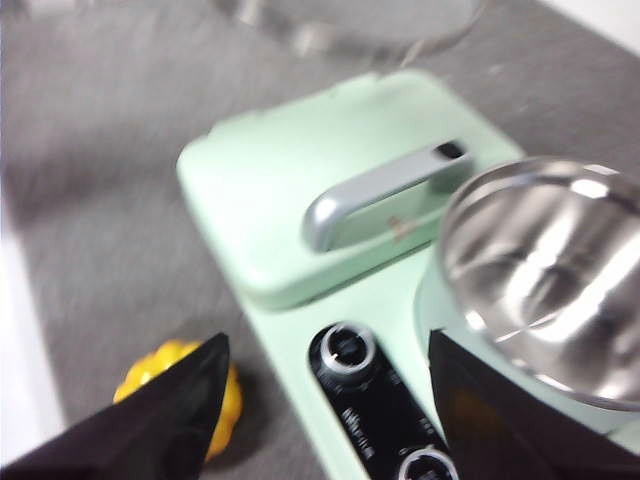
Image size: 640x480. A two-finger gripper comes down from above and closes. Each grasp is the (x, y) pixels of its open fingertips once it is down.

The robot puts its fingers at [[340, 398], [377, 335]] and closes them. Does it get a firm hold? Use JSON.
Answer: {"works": false, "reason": "blocked"}

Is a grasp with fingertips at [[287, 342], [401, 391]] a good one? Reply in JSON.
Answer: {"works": false, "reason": "blocked"}

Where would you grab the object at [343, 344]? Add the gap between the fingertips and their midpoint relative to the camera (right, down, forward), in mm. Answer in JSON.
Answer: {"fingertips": [[328, 390], [348, 318]], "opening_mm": 51, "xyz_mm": [7, 75, 297]}

